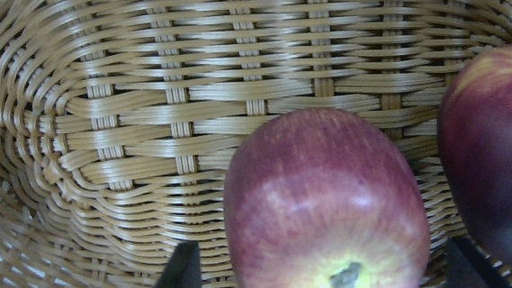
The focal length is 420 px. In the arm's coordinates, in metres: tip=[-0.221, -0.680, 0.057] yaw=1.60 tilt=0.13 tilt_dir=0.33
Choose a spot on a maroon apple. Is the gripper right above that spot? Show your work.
Maroon apple: pixel (328, 237)
Going straight down, the gripper lands at: (320, 250)
Gap right in the image ≈ 0.001 m
Gap up in the image ≈ 0.021 m
Image right, in the arm's axes = (cos(yaw), sin(yaw)) = (cos(1.60), sin(1.60)) = (-0.029, 1.000)
Image up, in the arm's axes = (-sin(yaw), cos(yaw)) = (-1.000, -0.029)
Move = gap right × image right + gap up × image up = 0.001 × (-0.029, 1.000) + 0.021 × (-1.000, -0.029) = (-0.021, 0.000) m
Goal = tip + move = (-0.221, -0.680) + (-0.021, 0.000) = (-0.242, -0.680) m
Distance to move = √((-0.021)² + 0.000²) = 0.021 m
Lined up (within 0.02 m)? 0.021 ≥ 0.02, so no
